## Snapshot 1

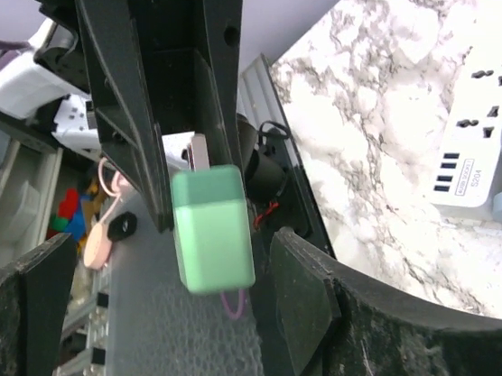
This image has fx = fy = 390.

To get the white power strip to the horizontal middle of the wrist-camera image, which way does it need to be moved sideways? left
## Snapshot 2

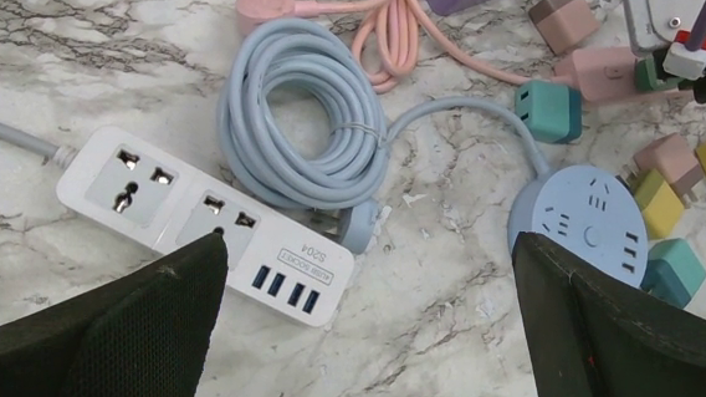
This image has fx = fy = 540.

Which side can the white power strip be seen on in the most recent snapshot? left
